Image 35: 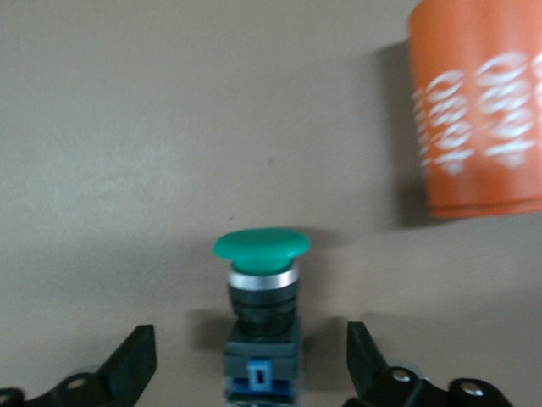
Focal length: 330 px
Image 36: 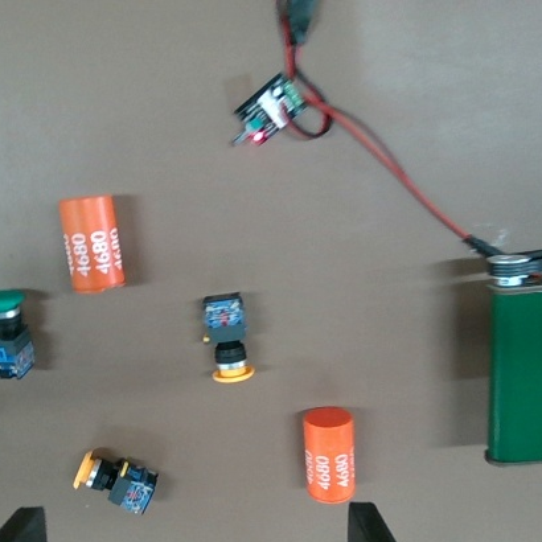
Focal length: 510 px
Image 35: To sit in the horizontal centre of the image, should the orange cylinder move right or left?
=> left
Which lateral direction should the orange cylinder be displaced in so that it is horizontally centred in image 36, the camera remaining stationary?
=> right
